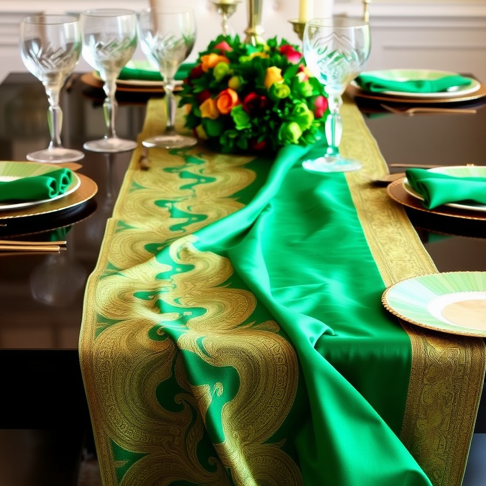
* **the gold charger plate at [421, 100] camera distance (cm):** 268
* **measured depth of the gold brocade table runner at [129, 323] (cm):** 173
* **the green folded napkin at [410, 85] observed depth (cm):** 273
* **d(the crystal wine glass at [334, 72], the green folded napkin at [410, 85]) (cm):** 62
* **depth at the crystal wine glass at [334, 72] (cm):** 214
* **the point at [219, 317] distance from lens (cm):** 175
* **the point at [308, 437] camera range (cm):** 171
